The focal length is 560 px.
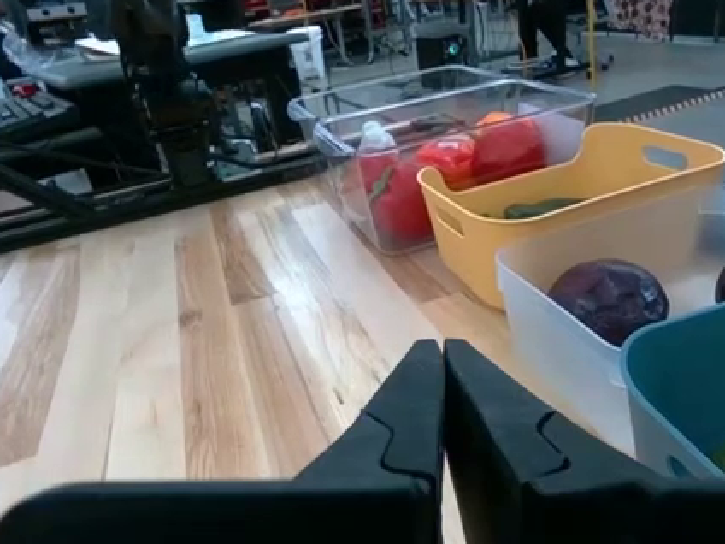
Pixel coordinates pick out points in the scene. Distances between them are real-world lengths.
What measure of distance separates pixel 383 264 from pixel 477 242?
0.472 feet

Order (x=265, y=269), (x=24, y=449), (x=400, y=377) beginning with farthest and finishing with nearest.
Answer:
(x=265, y=269) → (x=24, y=449) → (x=400, y=377)

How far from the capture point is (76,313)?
1.647 ft

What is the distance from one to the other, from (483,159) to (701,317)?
355 mm

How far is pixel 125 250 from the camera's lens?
61.8 cm

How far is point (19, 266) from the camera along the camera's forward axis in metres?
0.628

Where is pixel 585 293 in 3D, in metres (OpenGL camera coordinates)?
(0.128, -0.012, -0.309)

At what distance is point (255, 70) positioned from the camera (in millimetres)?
1133

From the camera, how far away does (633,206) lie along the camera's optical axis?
35.3cm

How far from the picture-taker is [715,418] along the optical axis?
24.5 cm

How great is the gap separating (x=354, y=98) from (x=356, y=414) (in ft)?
1.515

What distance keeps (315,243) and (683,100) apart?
424.0 cm

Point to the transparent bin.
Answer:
(563, 372)

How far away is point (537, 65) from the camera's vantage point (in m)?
5.193

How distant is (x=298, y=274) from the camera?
49.8 centimetres

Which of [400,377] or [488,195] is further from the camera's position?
[488,195]

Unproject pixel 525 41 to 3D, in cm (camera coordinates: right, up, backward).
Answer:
(156.4, 220.1, -519.6)

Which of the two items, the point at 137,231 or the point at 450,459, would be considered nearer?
the point at 450,459
